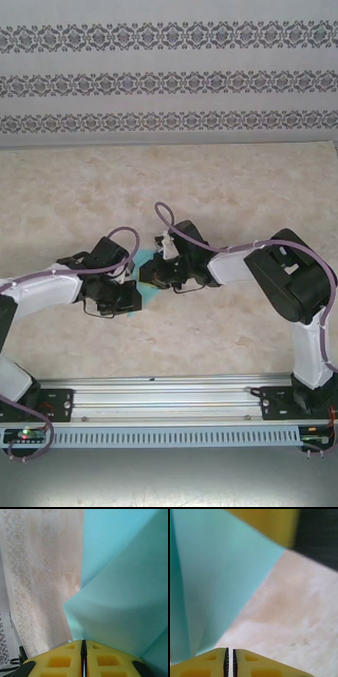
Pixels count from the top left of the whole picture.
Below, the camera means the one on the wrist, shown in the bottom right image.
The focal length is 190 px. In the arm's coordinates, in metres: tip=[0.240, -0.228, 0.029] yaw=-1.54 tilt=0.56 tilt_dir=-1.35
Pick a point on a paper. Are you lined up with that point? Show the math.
Paper: pixel (218, 567)
Going straight down, the gripper lands at: (215, 640)
Error right in the picture: about 0.002 m
Error up in the picture: about 0.042 m
Picture right, in the arm's axes = (cos(yaw), sin(yaw)) = (cos(-1.54), sin(-1.54)) = (0.031, -1.000)
Picture up, in the arm's axes = (-sin(yaw), cos(yaw)) = (1.000, 0.031)
Move = error right * picture right + error up * picture up = 0.002 * (0.031, -1.000) + 0.042 * (1.000, 0.031) = (0.042, -0.001) m
New position = tip + move = (0.240, -0.228) + (0.042, -0.001) = (0.282, -0.229) m
Distance to move = sqrt(0.042^2 + (-0.001)^2) = 0.042 m
Lined up (within 0.02 m)? 0.042 >= 0.02, so no
